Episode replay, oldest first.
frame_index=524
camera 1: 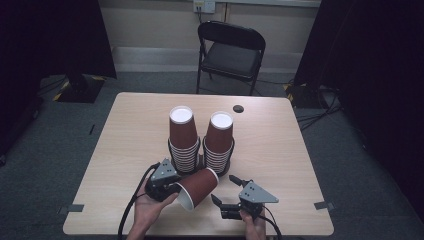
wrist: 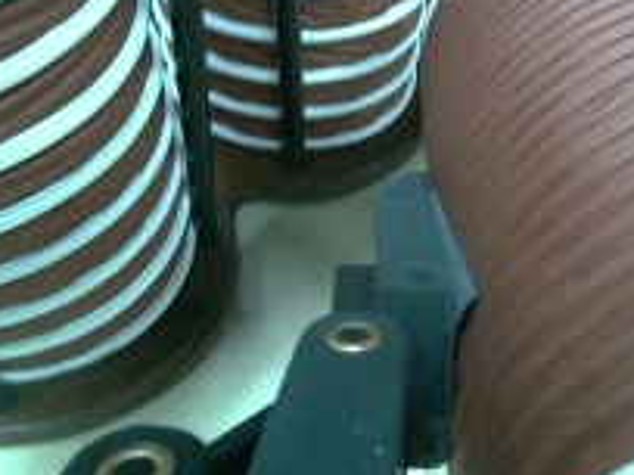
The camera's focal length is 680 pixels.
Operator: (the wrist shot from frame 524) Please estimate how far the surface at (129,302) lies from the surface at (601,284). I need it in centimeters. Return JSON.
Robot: {"estimate_cm": 12}
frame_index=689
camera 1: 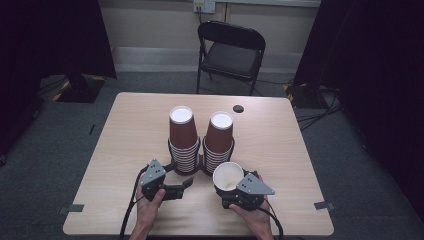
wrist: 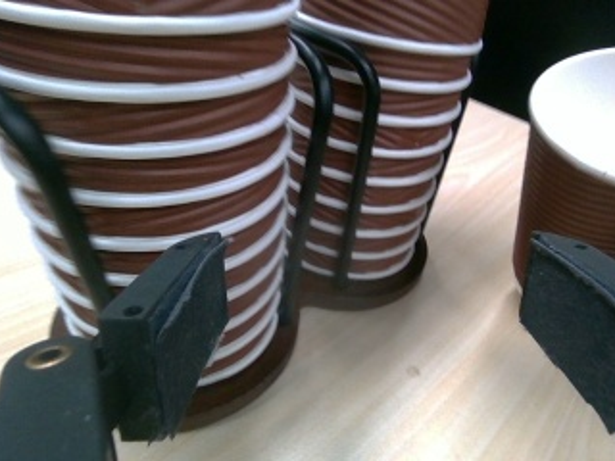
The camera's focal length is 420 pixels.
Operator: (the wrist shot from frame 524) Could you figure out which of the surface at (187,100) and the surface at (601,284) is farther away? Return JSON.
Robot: {"estimate": "surface at (187,100)"}
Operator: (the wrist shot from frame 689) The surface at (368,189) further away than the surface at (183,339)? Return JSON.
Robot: {"estimate": true}
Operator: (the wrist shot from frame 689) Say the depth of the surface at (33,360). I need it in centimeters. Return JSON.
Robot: {"estimate_cm": 6}
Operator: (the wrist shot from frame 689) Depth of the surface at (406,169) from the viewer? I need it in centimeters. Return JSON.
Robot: {"estimate_cm": 18}
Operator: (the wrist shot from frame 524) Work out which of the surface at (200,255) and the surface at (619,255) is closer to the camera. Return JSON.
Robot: {"estimate": "surface at (619,255)"}
